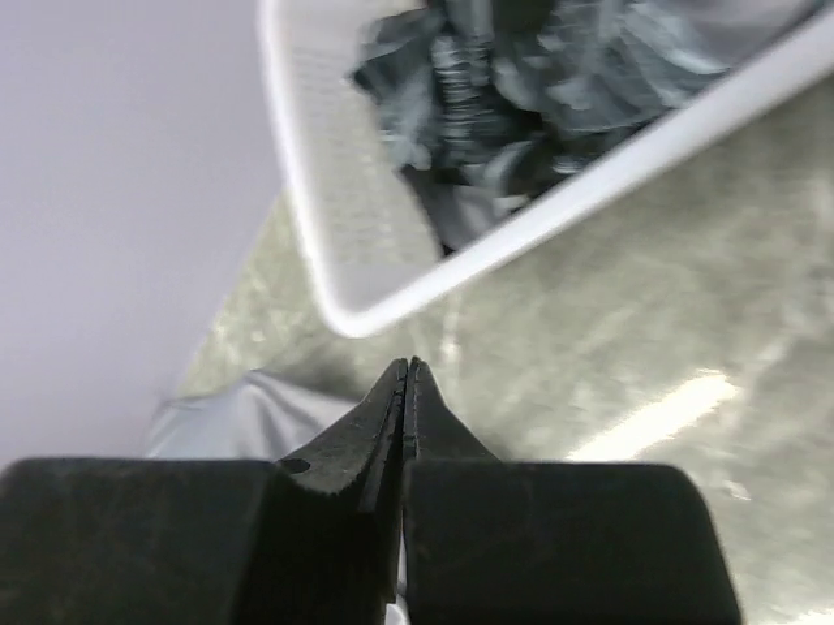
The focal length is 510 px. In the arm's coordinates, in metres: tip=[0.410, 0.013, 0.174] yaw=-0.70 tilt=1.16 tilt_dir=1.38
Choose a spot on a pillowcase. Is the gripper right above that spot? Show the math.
Pillowcase: at (248, 410)
Where the gripper would land: (658, 357)
Offset right in the picture: about -0.379 m
Offset up in the picture: about -0.061 m
Picture right, in the arm's axes = (cos(yaw), sin(yaw)) = (cos(-0.70), sin(-0.70)) = (0.765, -0.644)
Picture up, in the arm's axes = (-sin(yaw), cos(yaw)) = (0.644, 0.765)
Move = offset right * picture right + offset up * picture up = -0.379 * (0.765, -0.644) + (-0.061) * (0.644, 0.765) = (-0.329, 0.197) m
Target = tip + move = (0.410, 0.013) + (-0.329, 0.197) = (0.081, 0.210) m
Distance to move = sqrt((-0.329)^2 + 0.197^2) = 0.383 m
Lined up (within 0.02 m)? 0.383 >= 0.02, so no
